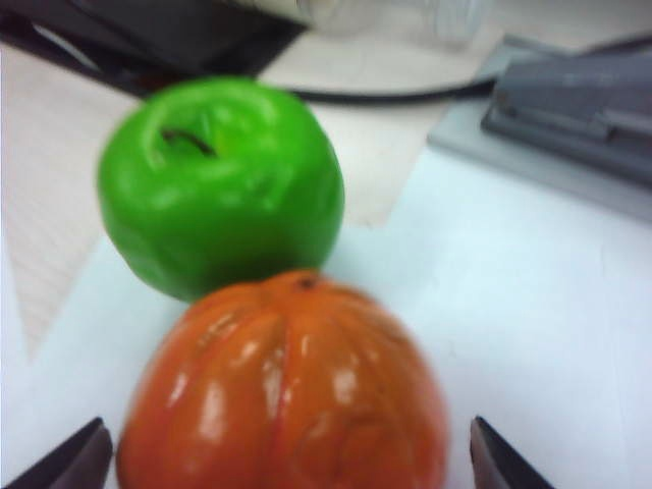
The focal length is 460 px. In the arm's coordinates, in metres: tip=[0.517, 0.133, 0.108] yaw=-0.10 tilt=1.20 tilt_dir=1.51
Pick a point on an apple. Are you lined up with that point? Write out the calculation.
Apple: pixel (220, 183)
Spot straight below the gripper: (288, 423)
Error right in the picture ≈ -0.024 m
Error up in the picture ≈ 0.066 m
Picture right, in the arm's axes = (cos(yaw), sin(yaw)) = (cos(-0.10), sin(-0.10)) = (0.995, -0.100)
Picture up, in the arm's axes = (-sin(yaw), cos(yaw)) = (0.100, 0.995)
Move = error right * picture right + error up * picture up = -0.024 * (0.995, -0.100) + 0.066 * (0.100, 0.995) = (-0.017, 0.068) m
New position = tip + move = (0.517, 0.133) + (-0.017, 0.068) = (0.500, 0.201) m
Distance to move = sqrt((-0.017)^2 + 0.068^2) = 0.070 m
Lined up (within 0.02 m)? 0.070 >= 0.02, so no
